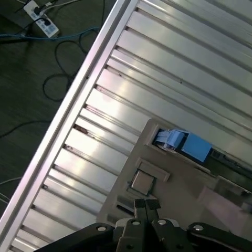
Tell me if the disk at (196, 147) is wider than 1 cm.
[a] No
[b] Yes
b
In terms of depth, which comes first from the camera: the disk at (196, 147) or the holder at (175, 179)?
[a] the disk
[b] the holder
a
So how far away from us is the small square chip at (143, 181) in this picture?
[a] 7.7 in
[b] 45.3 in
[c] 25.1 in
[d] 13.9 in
d
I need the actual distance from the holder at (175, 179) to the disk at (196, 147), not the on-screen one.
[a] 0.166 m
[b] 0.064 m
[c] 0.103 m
a
